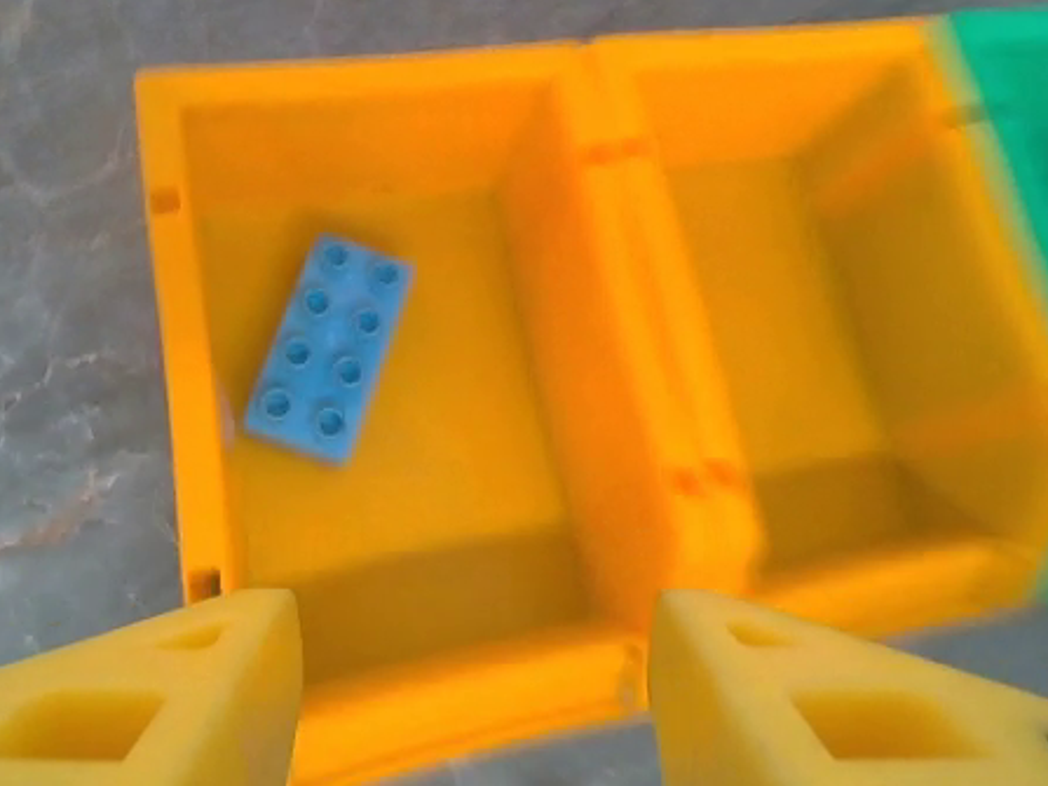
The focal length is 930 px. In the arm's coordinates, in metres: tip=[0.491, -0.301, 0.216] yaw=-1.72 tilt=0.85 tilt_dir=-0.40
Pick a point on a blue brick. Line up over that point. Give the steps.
Blue brick: pixel (315, 388)
Spot straight below the gripper: (307, 641)
Offset right in the picture ≈ -0.003 m
Offset up in the picture ≈ 0.068 m
Picture right, in the arm's axes = (cos(yaw), sin(yaw)) = (cos(-1.72), sin(-1.72)) = (-0.149, -0.989)
Picture up, in the arm's axes = (-sin(yaw), cos(yaw)) = (0.989, -0.149)
Move = offset right × picture right + offset up × picture up = -0.003 × (-0.149, -0.989) + 0.068 × (0.989, -0.149) = (0.068, -0.007) m
New position = tip + move = (0.491, -0.301) + (0.068, -0.007) = (0.559, -0.308) m
Distance to move = √(0.068² + (-0.007)²) = 0.068 m
Lined up before moving (within 0.02 m)? 0.068 ≥ 0.02, so no
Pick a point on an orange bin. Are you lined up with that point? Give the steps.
Orange bin: pixel (477, 568)
Spot straight below the gripper: (307, 641)
Offset right in the picture ≈ 0.050 m
Offset up in the picture ≈ 0.021 m
Picture right, in the arm's axes = (cos(yaw), sin(yaw)) = (cos(-1.72), sin(-1.72)) = (-0.149, -0.989)
Picture up, in the arm's axes = (-sin(yaw), cos(yaw)) = (0.989, -0.149)
Move = offset right × picture right + offset up × picture up = 0.050 × (-0.149, -0.989) + 0.021 × (0.989, -0.149) = (0.013, -0.053) m
New position = tip + move = (0.491, -0.301) + (0.013, -0.053) = (0.504, -0.354) m
Distance to move = √(0.013² + (-0.053)²) = 0.055 m
Lined up (within 0.02 m)? 0.055 ≥ 0.02, so no
